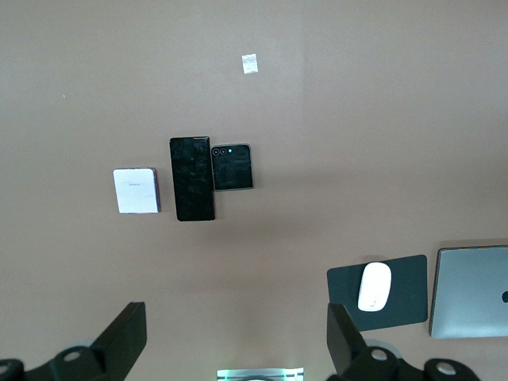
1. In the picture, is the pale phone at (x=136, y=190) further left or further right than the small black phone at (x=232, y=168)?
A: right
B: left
B
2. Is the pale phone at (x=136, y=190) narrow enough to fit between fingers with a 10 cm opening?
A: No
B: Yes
B
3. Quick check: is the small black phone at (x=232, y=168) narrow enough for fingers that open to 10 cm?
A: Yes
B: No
A
